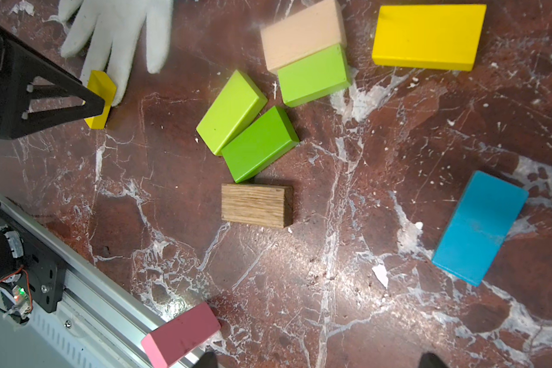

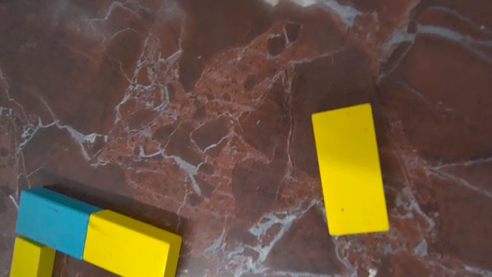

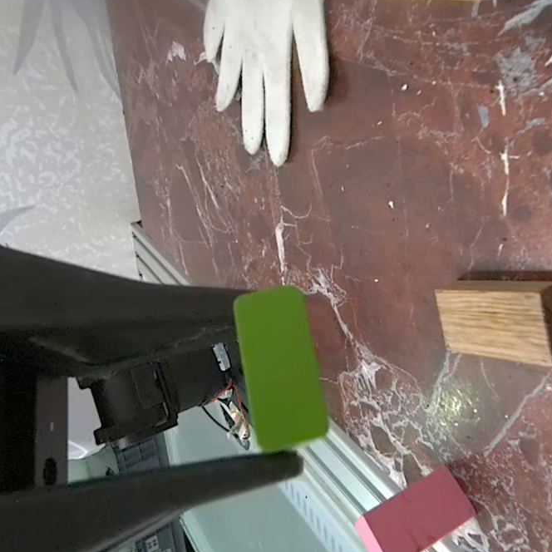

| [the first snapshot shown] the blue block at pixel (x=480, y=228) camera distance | 17.5 centimetres. |
